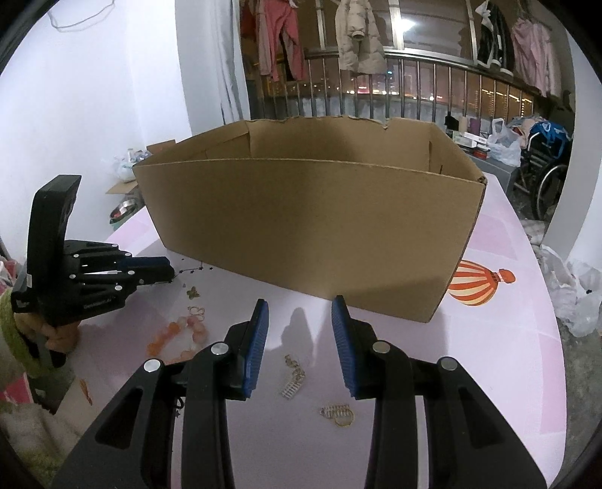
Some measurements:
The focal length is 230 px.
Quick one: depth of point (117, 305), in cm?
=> 14.2 centimetres
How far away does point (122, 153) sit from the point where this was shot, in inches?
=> 45.1 inches
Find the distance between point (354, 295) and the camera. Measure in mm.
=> 165 millimetres
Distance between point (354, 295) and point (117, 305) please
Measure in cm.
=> 19.1 centimetres
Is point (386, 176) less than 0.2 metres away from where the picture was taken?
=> Yes
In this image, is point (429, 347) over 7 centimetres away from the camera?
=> Yes
